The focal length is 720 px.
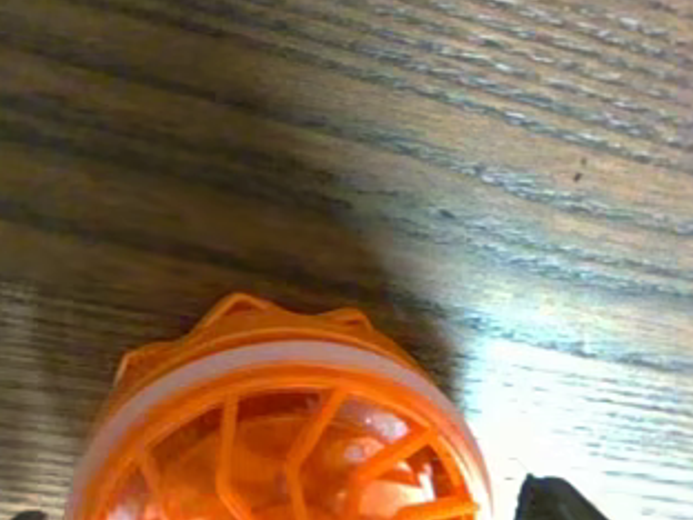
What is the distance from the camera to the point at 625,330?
11.6 cm

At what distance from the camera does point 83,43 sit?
0.086m

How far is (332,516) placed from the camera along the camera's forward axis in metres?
0.086

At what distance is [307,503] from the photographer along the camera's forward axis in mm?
85

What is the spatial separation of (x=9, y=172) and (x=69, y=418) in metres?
0.036

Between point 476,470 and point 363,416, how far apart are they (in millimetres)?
16

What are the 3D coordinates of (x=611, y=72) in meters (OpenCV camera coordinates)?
(0.035, -0.025, 0.103)

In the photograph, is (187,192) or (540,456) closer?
(187,192)

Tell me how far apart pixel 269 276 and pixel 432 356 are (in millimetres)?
28

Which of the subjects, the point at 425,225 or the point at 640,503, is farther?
the point at 640,503

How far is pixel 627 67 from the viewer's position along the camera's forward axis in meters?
0.104

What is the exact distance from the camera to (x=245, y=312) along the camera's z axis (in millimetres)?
97

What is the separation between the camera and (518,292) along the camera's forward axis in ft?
0.360

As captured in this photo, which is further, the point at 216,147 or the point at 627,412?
the point at 627,412

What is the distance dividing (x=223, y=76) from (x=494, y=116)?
37 mm

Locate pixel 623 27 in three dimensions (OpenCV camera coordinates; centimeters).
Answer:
(3.6, -3.1, 10.2)

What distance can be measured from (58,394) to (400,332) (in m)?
0.050

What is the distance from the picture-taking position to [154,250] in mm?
95

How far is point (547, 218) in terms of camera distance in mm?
107

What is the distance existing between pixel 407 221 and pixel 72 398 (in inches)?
2.12

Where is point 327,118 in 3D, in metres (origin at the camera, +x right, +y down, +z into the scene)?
(-0.003, -0.018, 0.096)
